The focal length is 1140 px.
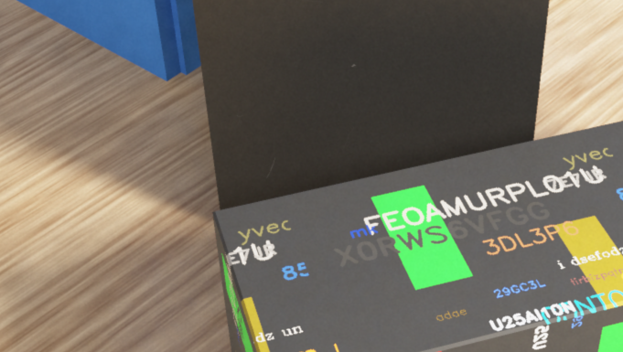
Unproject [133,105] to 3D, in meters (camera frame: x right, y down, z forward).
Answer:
(-0.077, -0.030, 0.488)

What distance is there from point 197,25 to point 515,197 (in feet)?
0.385

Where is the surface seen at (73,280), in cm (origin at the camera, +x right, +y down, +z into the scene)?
(-8.6, 3.8, 41.2)

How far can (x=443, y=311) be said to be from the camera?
305 mm

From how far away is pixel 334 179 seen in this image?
1.372 ft

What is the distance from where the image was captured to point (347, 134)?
1.326ft

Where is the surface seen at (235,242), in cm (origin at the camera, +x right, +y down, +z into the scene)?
(-2.2, 1.9, 32.7)

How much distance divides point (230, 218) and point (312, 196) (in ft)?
0.084

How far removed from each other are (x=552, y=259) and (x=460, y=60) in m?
0.093

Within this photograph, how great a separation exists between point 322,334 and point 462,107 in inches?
5.05

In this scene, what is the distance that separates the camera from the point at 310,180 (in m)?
0.418

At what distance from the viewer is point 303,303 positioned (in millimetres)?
309

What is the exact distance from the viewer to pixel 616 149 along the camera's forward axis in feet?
1.150

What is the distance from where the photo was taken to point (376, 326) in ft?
0.989

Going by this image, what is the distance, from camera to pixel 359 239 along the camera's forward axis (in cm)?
32.6

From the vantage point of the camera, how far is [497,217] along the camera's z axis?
331mm
